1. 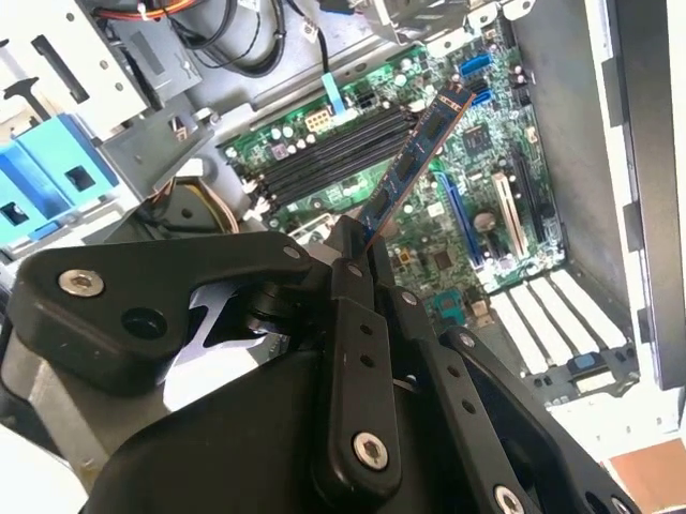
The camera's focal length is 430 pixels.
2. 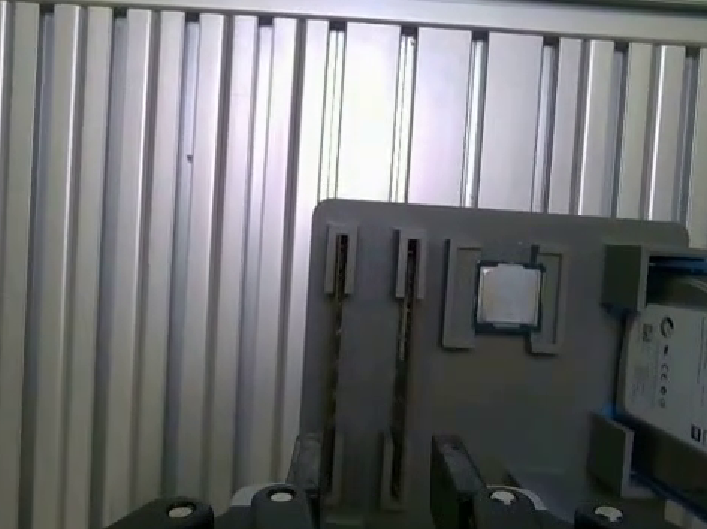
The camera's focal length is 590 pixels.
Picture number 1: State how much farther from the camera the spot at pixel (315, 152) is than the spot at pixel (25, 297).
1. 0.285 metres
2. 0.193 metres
1.
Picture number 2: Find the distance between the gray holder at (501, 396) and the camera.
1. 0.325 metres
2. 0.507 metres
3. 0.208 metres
1.
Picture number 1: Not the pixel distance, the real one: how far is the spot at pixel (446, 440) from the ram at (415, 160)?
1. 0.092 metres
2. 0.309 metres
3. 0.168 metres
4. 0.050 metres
1.
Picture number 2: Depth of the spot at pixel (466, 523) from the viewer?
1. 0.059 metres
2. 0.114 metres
2.
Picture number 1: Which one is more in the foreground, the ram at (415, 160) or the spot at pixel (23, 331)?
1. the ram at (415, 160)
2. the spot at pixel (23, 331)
2.
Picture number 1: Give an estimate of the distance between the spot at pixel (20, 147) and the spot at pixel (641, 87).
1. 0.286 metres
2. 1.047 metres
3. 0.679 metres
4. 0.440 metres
1.
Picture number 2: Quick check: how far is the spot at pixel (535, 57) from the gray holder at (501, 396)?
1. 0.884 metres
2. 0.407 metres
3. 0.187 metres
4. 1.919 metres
3.
